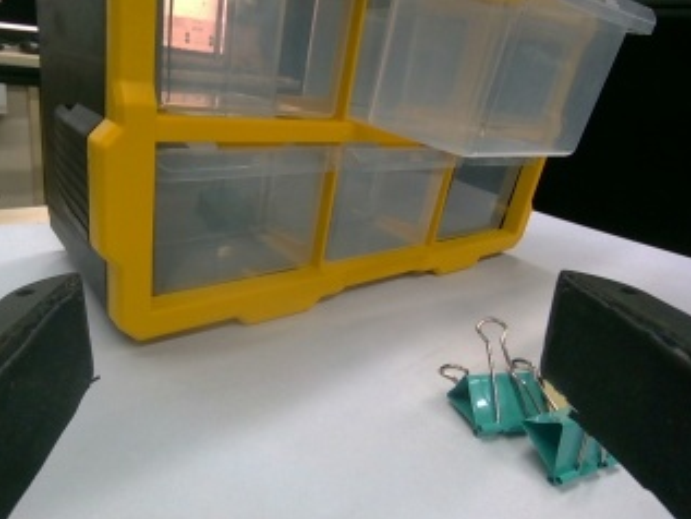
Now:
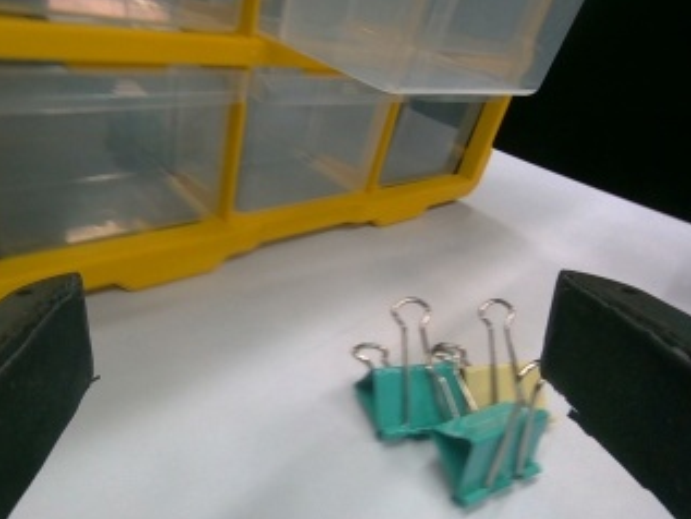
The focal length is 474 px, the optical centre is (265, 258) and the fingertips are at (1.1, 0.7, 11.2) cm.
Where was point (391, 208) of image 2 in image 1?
[448, 258]
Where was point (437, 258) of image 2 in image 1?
[494, 299]
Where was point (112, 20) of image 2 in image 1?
[251, 114]
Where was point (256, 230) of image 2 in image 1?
[341, 275]
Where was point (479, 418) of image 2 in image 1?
[563, 412]
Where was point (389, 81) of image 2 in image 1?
[456, 147]
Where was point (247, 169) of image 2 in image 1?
[333, 225]
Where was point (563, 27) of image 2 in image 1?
[589, 102]
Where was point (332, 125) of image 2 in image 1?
[389, 192]
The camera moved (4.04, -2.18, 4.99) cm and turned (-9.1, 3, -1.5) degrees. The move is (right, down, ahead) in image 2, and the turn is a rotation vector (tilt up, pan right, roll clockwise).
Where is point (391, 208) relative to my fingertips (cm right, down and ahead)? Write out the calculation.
Match in image 1: (448, 258)
Lens distortion: small
Corrected for the turn = (448, 258) rotated by (9.1, -3, 1.5) degrees = (423, 187)
Disparity in x = 423 - 391 = 32 px
Pixels from centre = 423 - 265 = 158 px
Depth = (focal length · move right - pixels from centre · move ahead) / disparity = (474 · 4.04 - 158 · 4.99) / 32 = (1914.96 - 788.42) / 32 = 1126.54 / 32 = 35.2 cm
Right of the camera = (x - centre x) · depth / focal length = (391 - 265) · 35.2 / 474 = 9.4 cm
Down from the camera = (y - centre y) · depth / focal length = (208 - 258) · 35.2 / 474 = -3.7 cm
Offset = (right, down, depth) - fingertips = (9.4, -3.7, 35.2) - (1.1, 0.7, 11.2) = (8.3, -4.4, 24.0) cm
Would closing now pinch that exact spot? no
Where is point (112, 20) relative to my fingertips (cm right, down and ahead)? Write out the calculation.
Match in image 1: (251, 114)
Lens distortion: small
Corrected for the turn = (251, 114) rotated by (9.1, -3, 1.5) degrees = (229, 26)
Disparity in x = 229 - 112 = 117 px
Pixels from centre = 229 - 265 = -36 px
Depth = (focal length · move right - pixels from centre · move ahead) / disparity = (474 · 4.04 - (-36) · 4.99) / 117 = (1914.96 - (-179.64)) / 117 = 2094.6 / 117 = 17.9 cm
Right of the camera ≈ -5.9 cm
Down from the camera ≈ -9.1 cm
Offset = (right, down, depth) - fingertips = (-5.9, -9.1, 17.9) - (1.1, 0.7, 11.2) = (-7.0, -9.8, 6.7) cm
Would closing now pinch that exact spot? no
